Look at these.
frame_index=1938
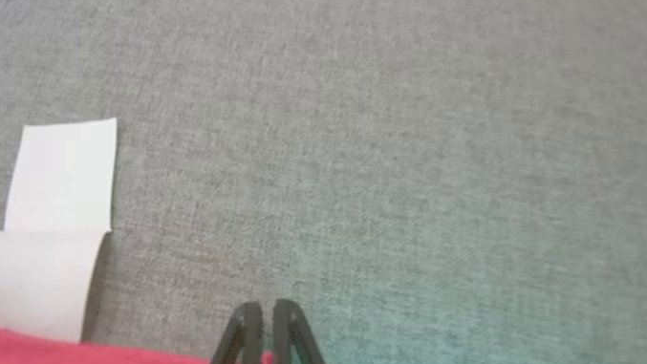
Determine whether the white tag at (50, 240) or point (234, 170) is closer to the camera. the white tag at (50, 240)
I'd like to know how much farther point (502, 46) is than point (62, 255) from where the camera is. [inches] around 2.6 in
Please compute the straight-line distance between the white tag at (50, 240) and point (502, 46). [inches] around 5.7 in
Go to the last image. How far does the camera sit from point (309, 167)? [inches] around 5.0 in
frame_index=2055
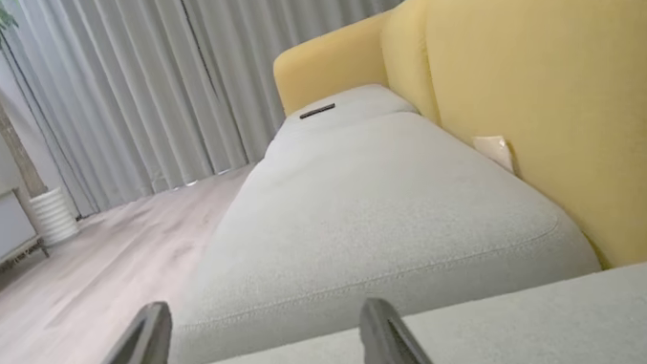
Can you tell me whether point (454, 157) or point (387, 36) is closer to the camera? point (454, 157)
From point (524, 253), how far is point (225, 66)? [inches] around 134.5 in
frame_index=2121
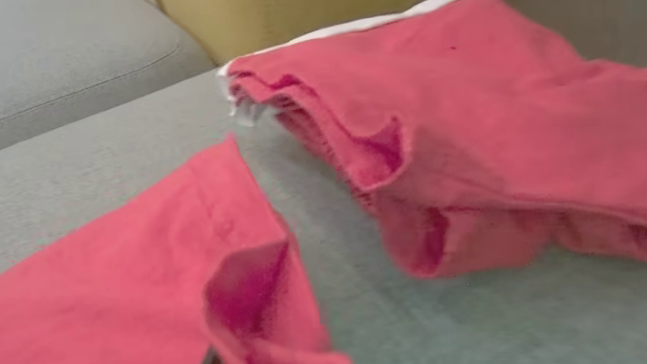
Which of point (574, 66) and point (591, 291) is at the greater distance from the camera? point (574, 66)
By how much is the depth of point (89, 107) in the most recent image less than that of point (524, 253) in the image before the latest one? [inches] 3.1 in
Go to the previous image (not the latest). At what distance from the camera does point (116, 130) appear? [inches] around 150.7 in
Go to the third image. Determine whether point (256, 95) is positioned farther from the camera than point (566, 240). yes
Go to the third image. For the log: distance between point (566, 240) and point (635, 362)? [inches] around 1.6 in
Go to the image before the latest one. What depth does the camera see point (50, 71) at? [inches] around 146.9 in
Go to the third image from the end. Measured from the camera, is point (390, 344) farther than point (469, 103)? no
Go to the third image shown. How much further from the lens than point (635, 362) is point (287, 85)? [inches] around 1.5 in
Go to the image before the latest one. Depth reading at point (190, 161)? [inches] around 152.7 in
